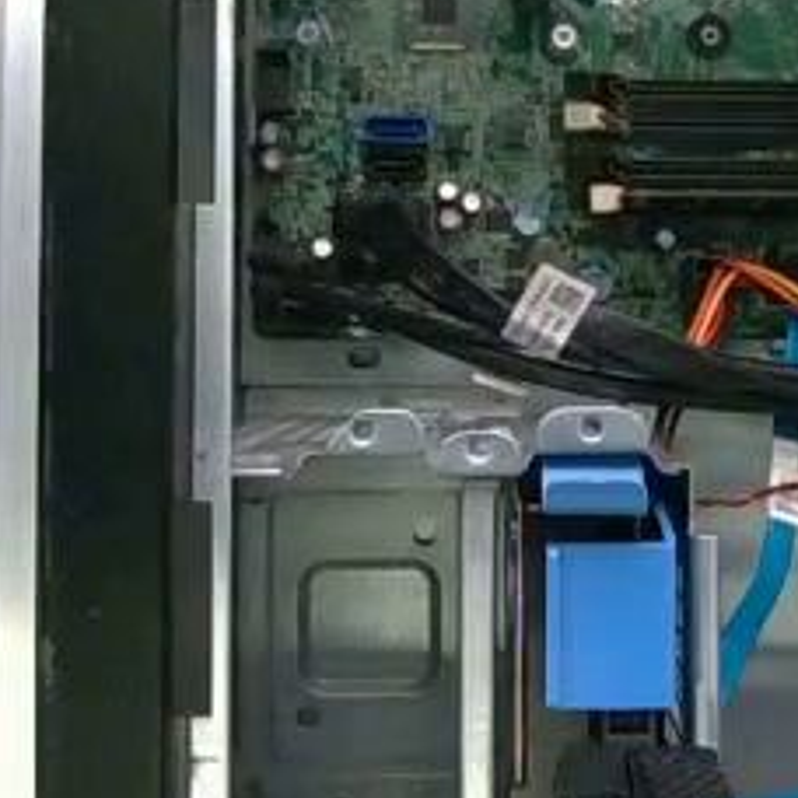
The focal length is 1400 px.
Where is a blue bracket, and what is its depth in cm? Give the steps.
Pixel: (614, 589)
Opposite edges: (608, 456), (617, 708)
Span in pixels = √((617 - 608)² + (708 - 456)²) = 252 px
Actual span ≈ 4.0 cm
Depth = focal length × actual span / span in pixels = 1400 × 4.0 / 252 = 22.2 cm
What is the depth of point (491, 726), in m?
0.22
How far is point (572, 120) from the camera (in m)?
0.34
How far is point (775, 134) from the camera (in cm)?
36.0
